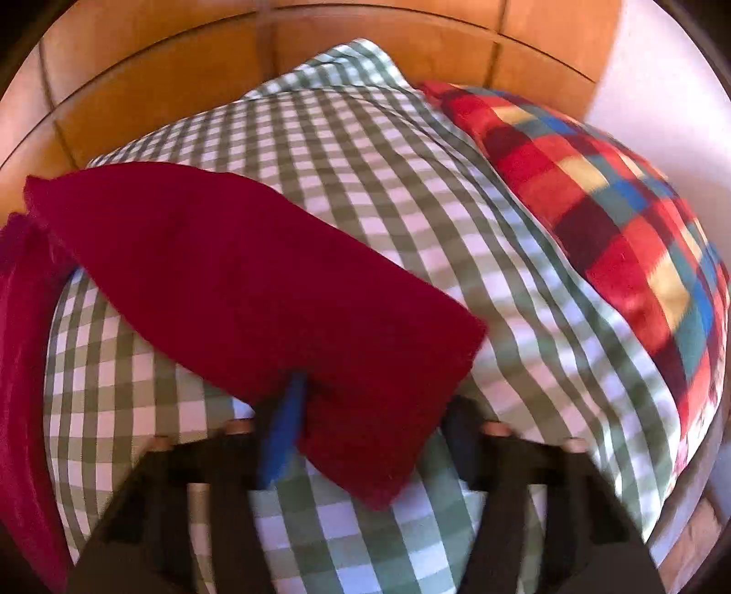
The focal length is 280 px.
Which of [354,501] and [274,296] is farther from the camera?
[274,296]

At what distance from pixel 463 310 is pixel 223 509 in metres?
0.12

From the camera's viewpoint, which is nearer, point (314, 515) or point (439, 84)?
point (314, 515)

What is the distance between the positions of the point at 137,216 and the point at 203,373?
140 millimetres

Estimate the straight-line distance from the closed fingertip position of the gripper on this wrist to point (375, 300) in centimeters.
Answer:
4.0

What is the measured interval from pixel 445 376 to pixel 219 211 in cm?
15.8

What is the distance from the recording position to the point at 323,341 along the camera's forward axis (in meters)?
0.12

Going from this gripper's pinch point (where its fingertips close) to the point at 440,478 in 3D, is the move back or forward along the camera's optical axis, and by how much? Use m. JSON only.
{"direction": "back", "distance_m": 0.035}

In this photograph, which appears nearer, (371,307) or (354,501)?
(354,501)

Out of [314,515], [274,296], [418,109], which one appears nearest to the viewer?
[314,515]

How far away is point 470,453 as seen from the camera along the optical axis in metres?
0.07

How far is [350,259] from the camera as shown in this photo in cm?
14.2

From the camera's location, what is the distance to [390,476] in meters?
0.10

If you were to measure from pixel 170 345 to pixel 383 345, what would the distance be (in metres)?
0.10

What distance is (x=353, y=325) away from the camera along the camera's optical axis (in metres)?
0.13

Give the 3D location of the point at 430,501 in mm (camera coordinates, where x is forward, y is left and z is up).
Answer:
(89, -27, -77)

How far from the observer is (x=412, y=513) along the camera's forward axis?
3.40 inches

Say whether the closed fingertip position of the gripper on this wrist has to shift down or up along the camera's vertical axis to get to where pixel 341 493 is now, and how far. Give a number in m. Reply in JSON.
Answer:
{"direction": "down", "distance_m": 0.036}

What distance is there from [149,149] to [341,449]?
345mm

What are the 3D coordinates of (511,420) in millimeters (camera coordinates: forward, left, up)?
(104, -66, -51)

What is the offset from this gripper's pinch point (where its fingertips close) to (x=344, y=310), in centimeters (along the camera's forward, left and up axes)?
(0.0, 1.0, 3.5)

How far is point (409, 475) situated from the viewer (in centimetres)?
9.6

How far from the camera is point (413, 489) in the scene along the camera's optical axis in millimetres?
92

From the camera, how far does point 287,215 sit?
15.2 centimetres

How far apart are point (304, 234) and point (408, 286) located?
0.06 m

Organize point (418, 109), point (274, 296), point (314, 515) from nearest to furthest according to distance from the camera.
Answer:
point (314, 515) → point (274, 296) → point (418, 109)

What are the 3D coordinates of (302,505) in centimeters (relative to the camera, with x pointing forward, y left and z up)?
(8.6, 2.4, -7.7)
